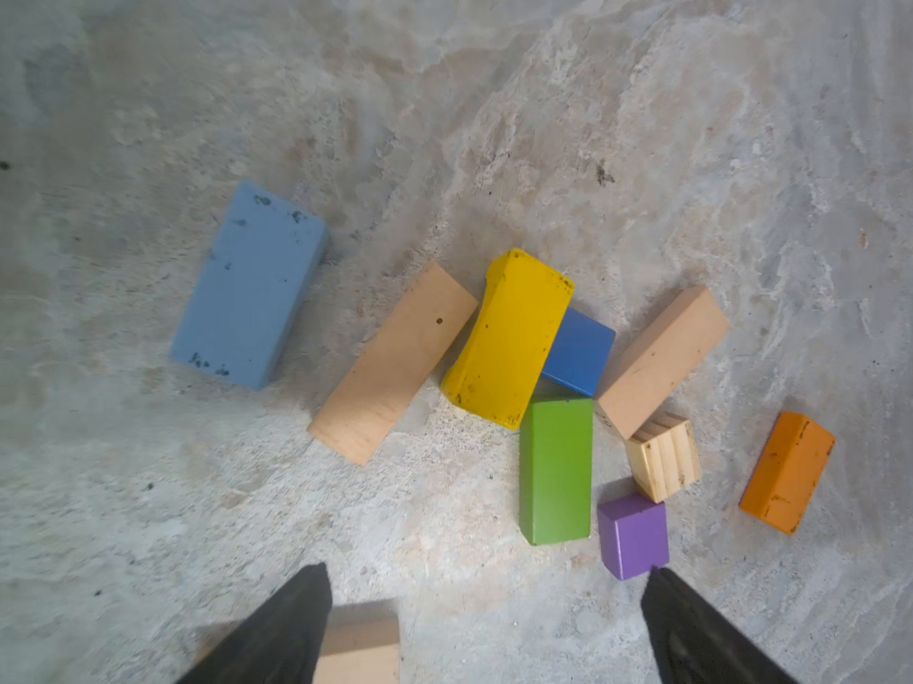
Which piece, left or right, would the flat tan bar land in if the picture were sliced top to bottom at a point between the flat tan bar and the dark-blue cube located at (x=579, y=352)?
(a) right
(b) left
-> b
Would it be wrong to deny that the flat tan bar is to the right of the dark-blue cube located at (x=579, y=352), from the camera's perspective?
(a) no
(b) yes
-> a
